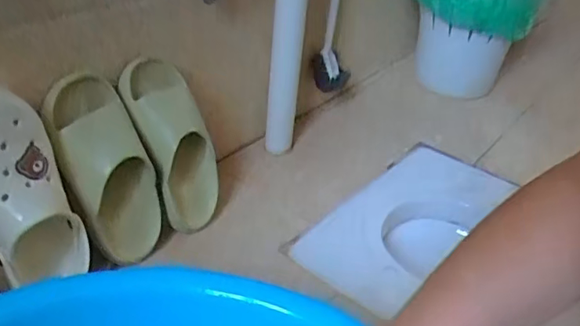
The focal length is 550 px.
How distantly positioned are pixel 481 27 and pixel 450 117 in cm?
19.0

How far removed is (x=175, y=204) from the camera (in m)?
0.72

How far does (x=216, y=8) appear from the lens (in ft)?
2.44

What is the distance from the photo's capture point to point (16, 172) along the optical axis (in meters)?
0.54

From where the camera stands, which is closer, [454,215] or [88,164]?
[88,164]

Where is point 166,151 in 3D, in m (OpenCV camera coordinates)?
(-0.155, -0.014, 0.687)

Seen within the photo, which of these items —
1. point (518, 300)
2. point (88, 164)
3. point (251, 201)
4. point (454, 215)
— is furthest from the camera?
point (454, 215)

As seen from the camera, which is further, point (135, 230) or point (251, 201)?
point (251, 201)

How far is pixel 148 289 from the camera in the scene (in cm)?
45.7

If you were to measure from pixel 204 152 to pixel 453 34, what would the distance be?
24.97 inches

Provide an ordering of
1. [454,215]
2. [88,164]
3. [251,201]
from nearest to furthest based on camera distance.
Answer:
[88,164] < [251,201] < [454,215]

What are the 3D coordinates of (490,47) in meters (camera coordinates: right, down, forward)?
(0.429, -0.248, 1.174)

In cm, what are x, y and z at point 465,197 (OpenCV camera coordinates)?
(30.2, 5.9, 94.4)

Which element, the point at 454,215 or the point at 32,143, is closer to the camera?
the point at 32,143

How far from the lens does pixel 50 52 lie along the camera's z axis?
58.9 cm

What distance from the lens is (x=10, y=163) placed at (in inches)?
21.06

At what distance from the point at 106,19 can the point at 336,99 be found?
51.2cm

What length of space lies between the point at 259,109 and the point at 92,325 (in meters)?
0.56

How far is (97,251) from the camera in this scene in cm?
65.7

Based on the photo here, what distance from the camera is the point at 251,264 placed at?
0.78 m

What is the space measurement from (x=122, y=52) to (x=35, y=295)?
359 mm

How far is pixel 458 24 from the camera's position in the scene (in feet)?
3.55

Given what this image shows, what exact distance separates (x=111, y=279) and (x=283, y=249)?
324 millimetres
